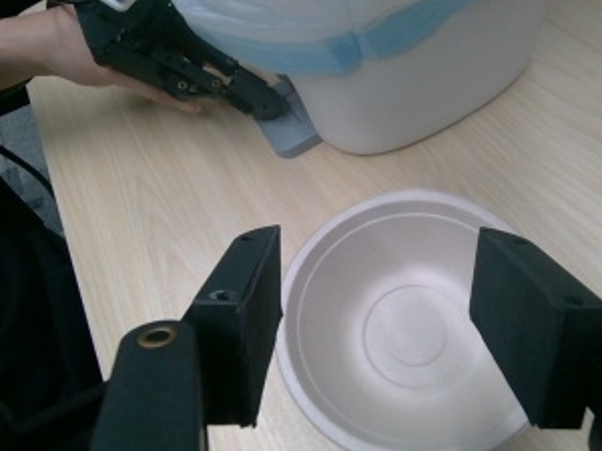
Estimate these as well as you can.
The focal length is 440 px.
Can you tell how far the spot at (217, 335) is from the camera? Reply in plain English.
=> In camera coordinates, the spot at (217, 335) has a depth of 2.9 inches.
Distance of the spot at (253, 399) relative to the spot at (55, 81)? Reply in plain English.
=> The spot at (55, 81) and the spot at (253, 399) are 19.2 inches apart.
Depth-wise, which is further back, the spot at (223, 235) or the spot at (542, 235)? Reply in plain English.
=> Ranking the spot at (223, 235) and the spot at (542, 235) by depth, the farther comes out as the spot at (223, 235).
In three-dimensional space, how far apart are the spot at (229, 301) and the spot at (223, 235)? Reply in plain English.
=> A string stretched from the spot at (229, 301) to the spot at (223, 235) would measure 9.4 inches.
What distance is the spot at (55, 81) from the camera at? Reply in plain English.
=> The distance between the camera and the spot at (55, 81) comes out to 18.2 inches.
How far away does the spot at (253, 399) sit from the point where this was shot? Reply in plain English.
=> The camera depth at the spot at (253, 399) is 3.1 inches.
